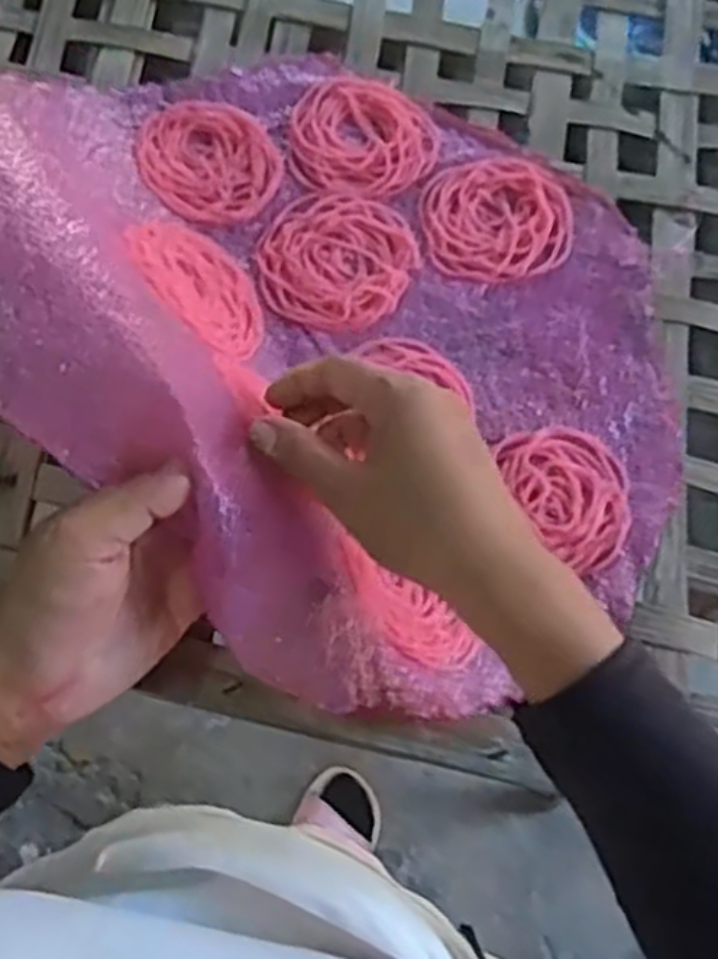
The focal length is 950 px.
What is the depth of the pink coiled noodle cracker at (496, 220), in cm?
50.2
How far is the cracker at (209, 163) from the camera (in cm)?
51.1
